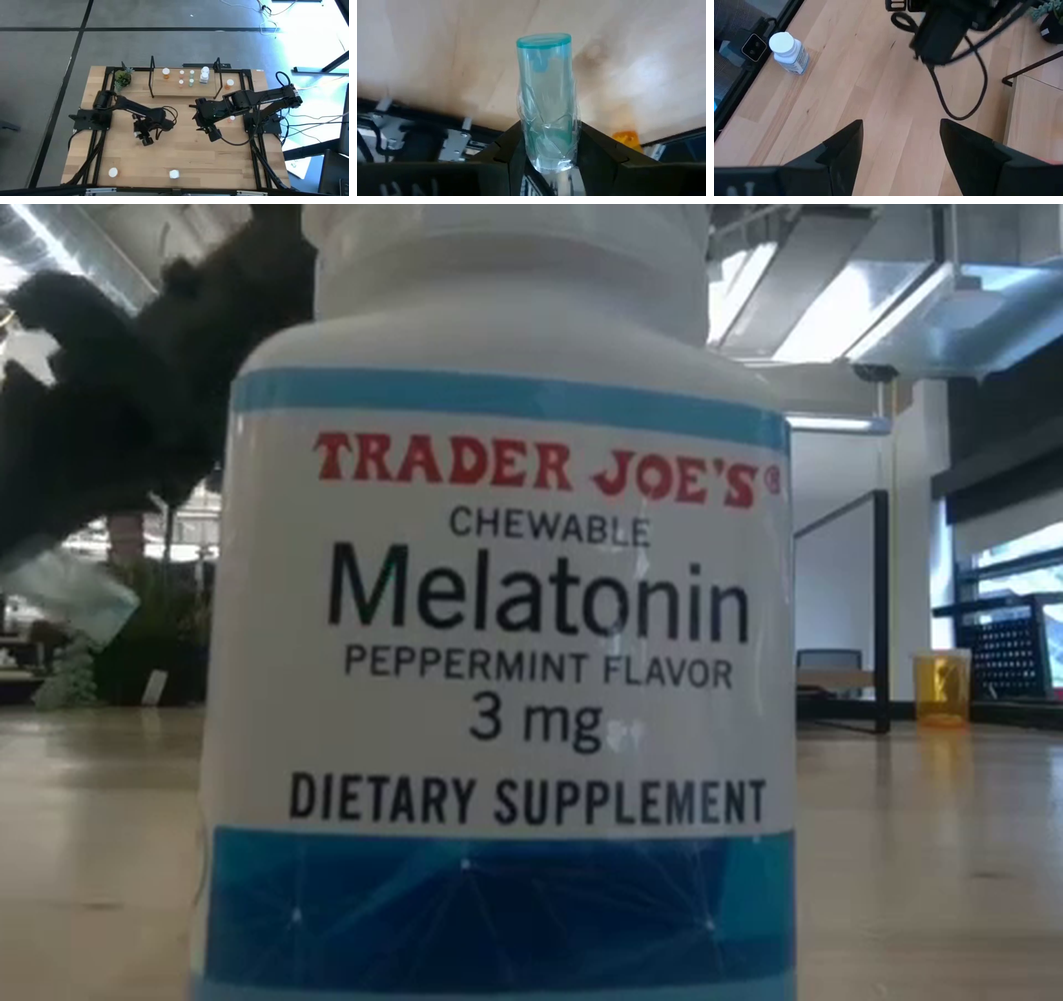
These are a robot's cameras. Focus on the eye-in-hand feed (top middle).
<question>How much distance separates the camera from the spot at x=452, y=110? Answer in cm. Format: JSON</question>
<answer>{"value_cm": 24.9}</answer>
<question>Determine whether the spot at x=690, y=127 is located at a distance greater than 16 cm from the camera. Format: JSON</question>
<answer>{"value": true}</answer>
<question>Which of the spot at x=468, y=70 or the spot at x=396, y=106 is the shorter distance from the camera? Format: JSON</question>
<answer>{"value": "spot at x=468, y=70"}</answer>
